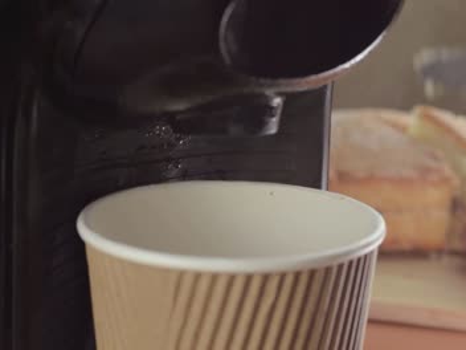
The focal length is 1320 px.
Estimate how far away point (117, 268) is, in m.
0.372
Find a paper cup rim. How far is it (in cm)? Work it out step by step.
Pixel: (233, 263)
Endpoints: (80, 236), (381, 241)
Apparent size = sqrt((381 - 80)**2 + (241 - 236)**2) = 301 px
Physical size ~ 8.4 cm
Depth = focal length * physical size / apparent size = 1320 * 8.4 / 301 = 36.8 cm
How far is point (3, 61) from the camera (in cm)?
37.8
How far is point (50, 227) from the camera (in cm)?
39.0
